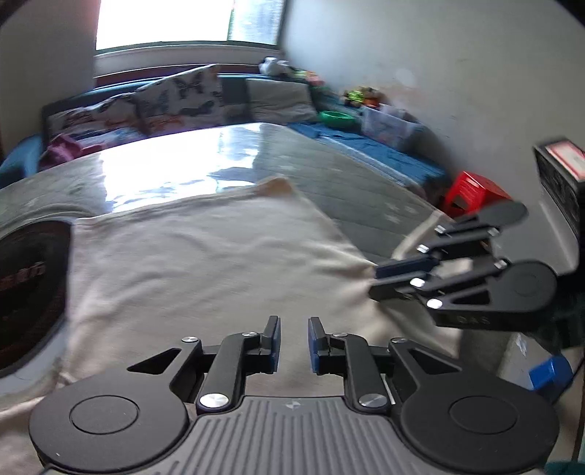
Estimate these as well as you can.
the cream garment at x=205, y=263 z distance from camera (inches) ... 9.1
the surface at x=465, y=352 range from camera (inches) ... 8.0
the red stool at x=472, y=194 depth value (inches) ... 47.1
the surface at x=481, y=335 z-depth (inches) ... 8.7
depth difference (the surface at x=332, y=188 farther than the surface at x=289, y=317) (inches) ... 7.8
